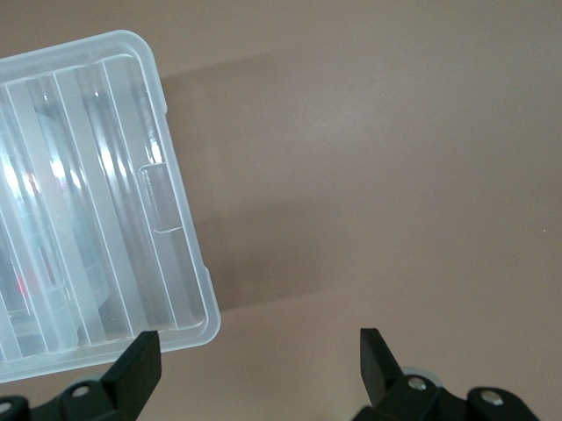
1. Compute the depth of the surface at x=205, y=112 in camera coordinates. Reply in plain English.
The surface at x=205, y=112 appears at a camera distance of 57.1cm.
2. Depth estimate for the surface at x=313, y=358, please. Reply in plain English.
From where the picture was taken, the surface at x=313, y=358 is about 62.8cm away.
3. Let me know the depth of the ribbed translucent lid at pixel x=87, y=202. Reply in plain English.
In camera coordinates, the ribbed translucent lid at pixel x=87, y=202 has a depth of 55.2cm.
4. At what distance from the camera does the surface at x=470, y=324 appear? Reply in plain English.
The z-distance from the camera to the surface at x=470, y=324 is 61.0cm.
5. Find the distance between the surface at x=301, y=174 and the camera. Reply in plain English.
The range from the camera to the surface at x=301, y=174 is 58.1cm.
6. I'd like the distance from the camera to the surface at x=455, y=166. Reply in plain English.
The surface at x=455, y=166 appears at a camera distance of 57.0cm.
